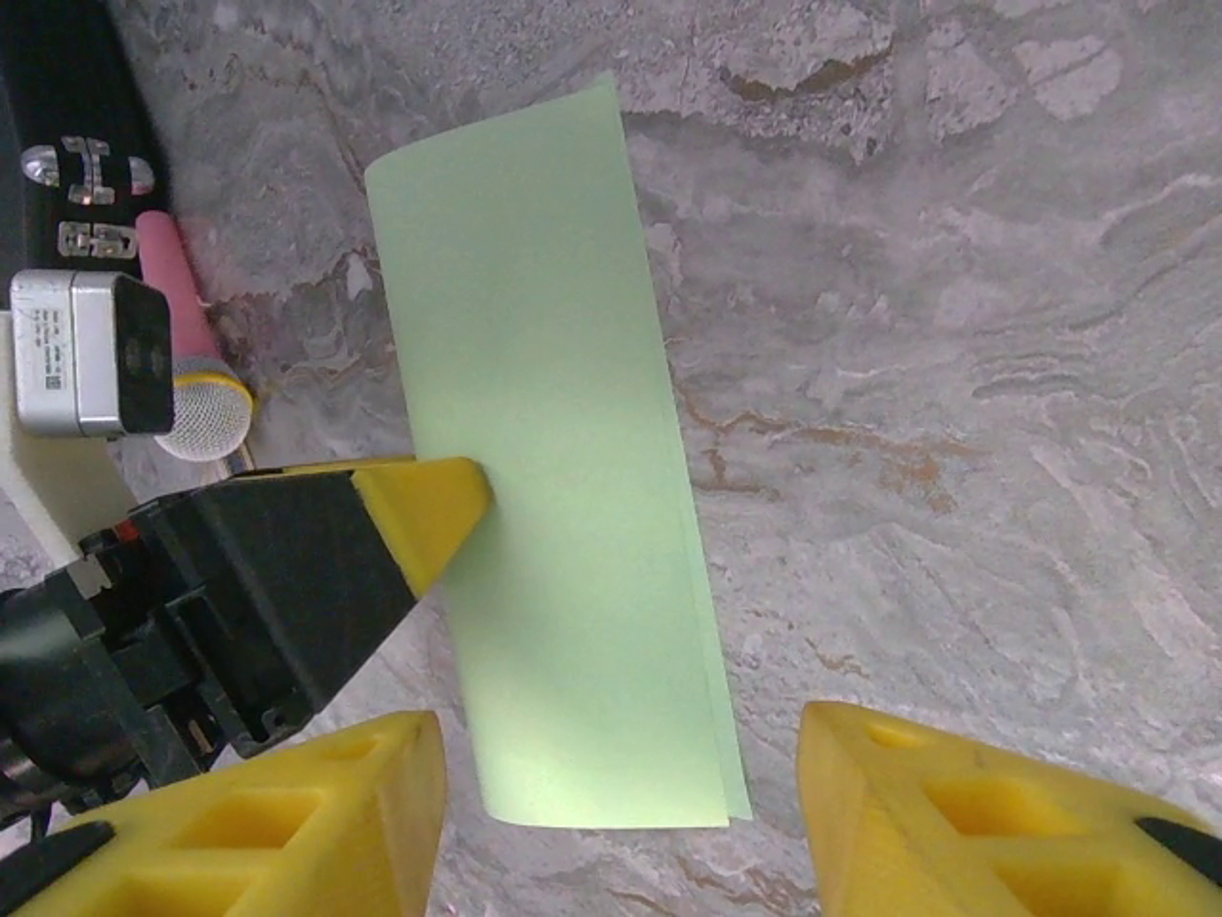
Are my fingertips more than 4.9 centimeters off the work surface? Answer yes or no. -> yes
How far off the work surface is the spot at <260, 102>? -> roughly 0.0 centimeters
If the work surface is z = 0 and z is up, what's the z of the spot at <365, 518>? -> roughly 6.5 centimeters
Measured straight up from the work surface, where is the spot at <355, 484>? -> roughly 6.6 centimeters
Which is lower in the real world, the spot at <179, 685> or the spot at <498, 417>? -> the spot at <498, 417>
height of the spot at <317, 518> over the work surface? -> roughly 7.5 centimeters
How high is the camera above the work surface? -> roughly 14.3 centimeters
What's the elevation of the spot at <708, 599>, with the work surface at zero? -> roughly 0.0 centimeters
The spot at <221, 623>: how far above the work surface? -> roughly 9.5 centimeters
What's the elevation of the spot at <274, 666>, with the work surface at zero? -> roughly 8.7 centimeters
